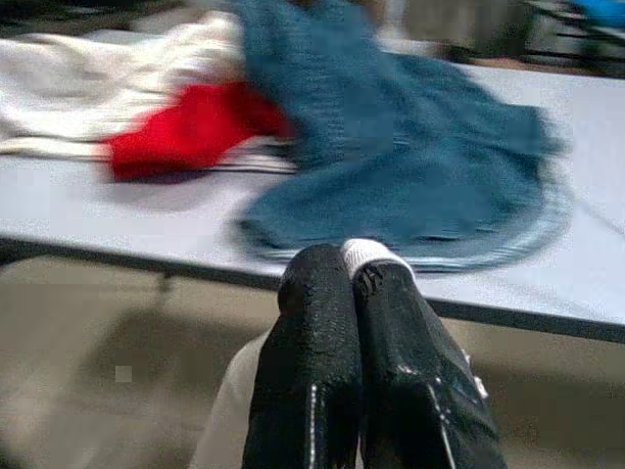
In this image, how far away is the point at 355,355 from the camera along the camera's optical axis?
0.06 metres

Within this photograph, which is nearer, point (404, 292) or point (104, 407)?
point (404, 292)

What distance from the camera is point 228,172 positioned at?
363mm

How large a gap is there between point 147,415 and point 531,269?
79.9 cm

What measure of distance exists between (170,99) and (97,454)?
714 millimetres

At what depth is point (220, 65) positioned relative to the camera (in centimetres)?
43.2

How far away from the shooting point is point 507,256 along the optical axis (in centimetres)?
27.9

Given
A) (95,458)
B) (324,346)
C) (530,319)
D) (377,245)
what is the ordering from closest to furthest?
(324,346) < (377,245) < (530,319) < (95,458)

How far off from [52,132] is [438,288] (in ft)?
1.29

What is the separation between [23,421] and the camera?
2.671 ft

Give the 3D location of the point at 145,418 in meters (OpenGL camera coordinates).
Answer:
(-0.330, -0.364, -0.822)

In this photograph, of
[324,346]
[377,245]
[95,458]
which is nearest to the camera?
[324,346]

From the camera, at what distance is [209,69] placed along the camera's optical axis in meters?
0.43

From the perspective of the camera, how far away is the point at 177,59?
16.96 inches

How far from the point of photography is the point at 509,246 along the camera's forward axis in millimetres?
287

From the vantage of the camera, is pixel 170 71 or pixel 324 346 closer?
pixel 324 346

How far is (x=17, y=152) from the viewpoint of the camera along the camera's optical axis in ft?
1.32

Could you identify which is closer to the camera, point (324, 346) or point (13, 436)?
point (324, 346)

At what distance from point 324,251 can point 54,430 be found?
0.96 metres

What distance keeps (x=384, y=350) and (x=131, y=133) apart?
1.168ft

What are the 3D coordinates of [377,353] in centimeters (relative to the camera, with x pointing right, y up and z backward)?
(1.0, -1.8, -6.2)

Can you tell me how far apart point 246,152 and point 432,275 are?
0.683ft

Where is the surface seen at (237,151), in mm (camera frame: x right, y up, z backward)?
(-69, 76, -385)
